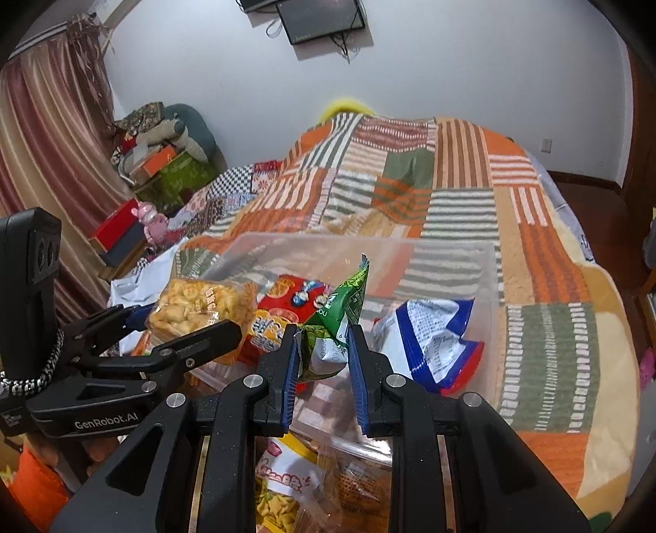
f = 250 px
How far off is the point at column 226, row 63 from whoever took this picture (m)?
Depth: 1.055 m.
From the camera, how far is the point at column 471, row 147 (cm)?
The point at column 471, row 147 sits about 43.3 cm away.
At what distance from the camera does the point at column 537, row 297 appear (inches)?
I'd say 7.1 in.
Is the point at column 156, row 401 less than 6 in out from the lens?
Yes
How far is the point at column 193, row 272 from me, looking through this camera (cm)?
34.3 cm, roughly.
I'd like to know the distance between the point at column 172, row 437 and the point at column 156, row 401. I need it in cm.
roughly 3.7 cm
